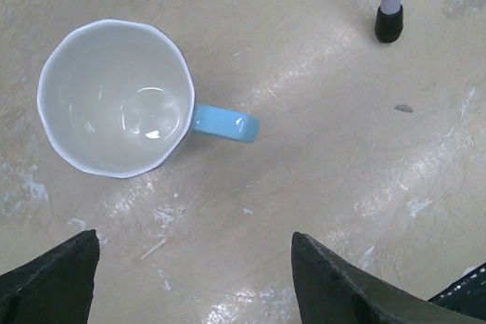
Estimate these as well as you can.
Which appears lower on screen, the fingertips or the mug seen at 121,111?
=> The fingertips
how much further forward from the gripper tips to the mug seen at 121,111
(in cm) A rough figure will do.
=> Roughly 16 cm
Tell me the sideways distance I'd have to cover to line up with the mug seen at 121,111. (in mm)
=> 65 mm to the left
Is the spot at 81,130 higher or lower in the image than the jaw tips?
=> Higher
